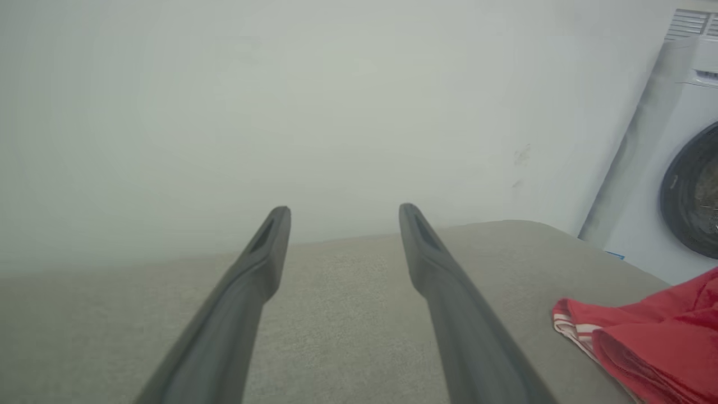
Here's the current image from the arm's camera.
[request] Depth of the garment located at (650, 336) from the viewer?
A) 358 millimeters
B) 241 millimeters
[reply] B
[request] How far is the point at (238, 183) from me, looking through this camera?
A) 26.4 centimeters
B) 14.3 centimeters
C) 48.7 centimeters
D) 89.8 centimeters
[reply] C
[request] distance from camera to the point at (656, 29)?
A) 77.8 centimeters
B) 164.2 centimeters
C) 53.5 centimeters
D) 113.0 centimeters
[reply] A
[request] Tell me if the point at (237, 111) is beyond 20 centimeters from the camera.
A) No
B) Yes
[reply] B
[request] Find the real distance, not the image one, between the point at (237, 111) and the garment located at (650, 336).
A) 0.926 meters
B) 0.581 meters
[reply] B
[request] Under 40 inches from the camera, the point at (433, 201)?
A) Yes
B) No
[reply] A
